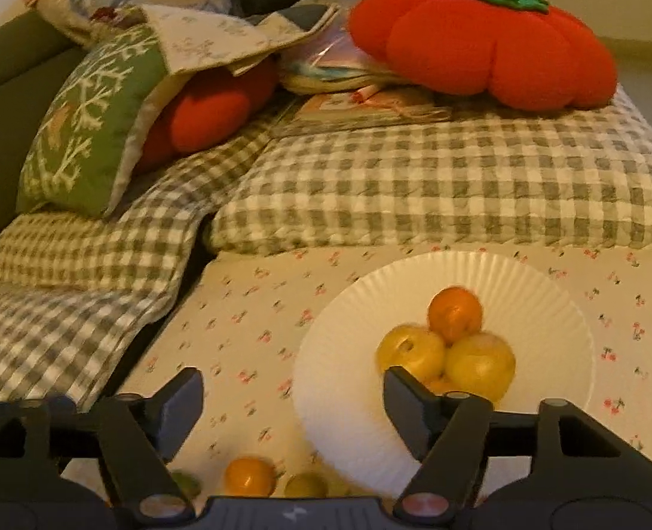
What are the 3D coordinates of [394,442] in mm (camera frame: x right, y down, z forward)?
(46, 116, 275)

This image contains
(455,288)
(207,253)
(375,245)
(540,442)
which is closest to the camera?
(540,442)

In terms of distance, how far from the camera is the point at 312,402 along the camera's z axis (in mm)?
296

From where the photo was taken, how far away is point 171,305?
18.61 inches

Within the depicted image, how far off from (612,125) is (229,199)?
1.529 ft

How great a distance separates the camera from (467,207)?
414mm

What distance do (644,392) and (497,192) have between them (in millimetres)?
229

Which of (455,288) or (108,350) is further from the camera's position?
(108,350)

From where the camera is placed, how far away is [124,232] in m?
0.503

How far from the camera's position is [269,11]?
38.19 inches

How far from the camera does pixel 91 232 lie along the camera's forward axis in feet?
1.793

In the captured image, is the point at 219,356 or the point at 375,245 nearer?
the point at 219,356

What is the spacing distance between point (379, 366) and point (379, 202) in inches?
7.54

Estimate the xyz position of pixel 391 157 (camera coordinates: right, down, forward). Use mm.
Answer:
(71, -114, 463)

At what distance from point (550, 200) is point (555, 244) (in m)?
0.043

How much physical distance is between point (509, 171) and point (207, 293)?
342 mm

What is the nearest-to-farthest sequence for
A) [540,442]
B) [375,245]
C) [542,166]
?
[540,442]
[542,166]
[375,245]

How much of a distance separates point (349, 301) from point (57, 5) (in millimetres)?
923

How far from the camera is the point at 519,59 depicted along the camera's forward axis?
41.5 cm

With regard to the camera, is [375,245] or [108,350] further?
[375,245]

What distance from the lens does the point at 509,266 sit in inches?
13.20

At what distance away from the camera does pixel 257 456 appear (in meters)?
0.313

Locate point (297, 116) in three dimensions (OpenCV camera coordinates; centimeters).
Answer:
(-3.7, -20.2, 58.5)
